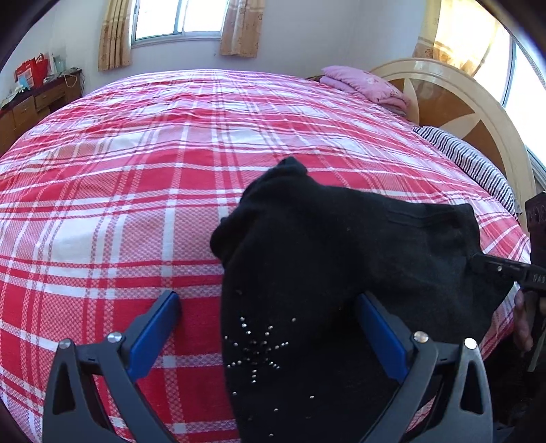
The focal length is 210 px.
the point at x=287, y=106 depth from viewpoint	16.0 in
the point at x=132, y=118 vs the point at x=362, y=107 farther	The point at x=362, y=107
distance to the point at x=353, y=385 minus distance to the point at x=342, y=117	-14.2 in
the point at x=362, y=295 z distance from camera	3.7 in
